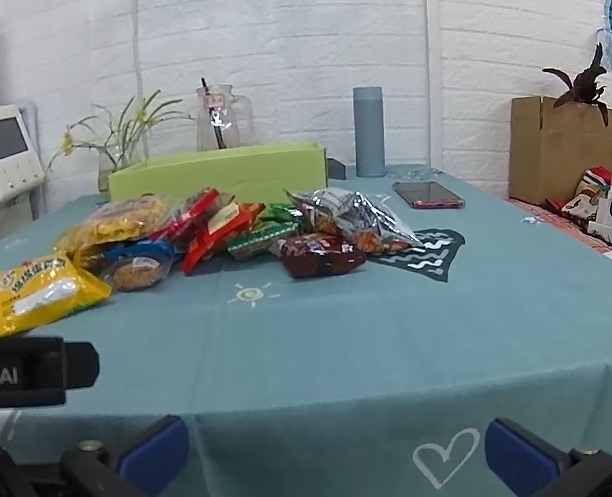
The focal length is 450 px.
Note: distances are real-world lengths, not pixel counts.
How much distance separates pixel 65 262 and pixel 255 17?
0.807 meters

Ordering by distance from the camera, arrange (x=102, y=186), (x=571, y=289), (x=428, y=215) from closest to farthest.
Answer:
(x=571, y=289) < (x=428, y=215) < (x=102, y=186)

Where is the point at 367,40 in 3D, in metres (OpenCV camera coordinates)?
(0.135, -0.490, 0.988)

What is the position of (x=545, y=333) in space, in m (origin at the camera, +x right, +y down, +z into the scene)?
(0.162, 0.054, 0.276)

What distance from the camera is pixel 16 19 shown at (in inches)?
35.80

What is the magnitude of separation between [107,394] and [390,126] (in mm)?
941

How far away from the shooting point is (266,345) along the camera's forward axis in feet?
0.962

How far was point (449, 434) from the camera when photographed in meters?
0.230

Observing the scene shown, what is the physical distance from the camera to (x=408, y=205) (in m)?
0.634

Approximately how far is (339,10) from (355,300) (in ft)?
2.811

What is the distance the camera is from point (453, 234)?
49.8 centimetres

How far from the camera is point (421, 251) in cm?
45.1

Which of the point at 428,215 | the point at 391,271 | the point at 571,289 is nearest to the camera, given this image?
the point at 571,289

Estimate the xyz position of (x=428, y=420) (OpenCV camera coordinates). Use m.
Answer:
(0.066, 0.093, 0.230)

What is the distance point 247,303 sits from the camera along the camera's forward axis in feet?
1.180

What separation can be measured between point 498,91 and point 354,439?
1.044m

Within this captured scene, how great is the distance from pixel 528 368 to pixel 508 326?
5.4cm

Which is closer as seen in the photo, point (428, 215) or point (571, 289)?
point (571, 289)

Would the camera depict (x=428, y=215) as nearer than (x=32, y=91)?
Yes

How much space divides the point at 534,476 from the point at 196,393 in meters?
0.198

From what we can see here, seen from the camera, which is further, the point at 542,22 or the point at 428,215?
the point at 542,22

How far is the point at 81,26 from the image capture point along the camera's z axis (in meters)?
0.939

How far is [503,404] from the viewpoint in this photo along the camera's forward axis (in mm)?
232
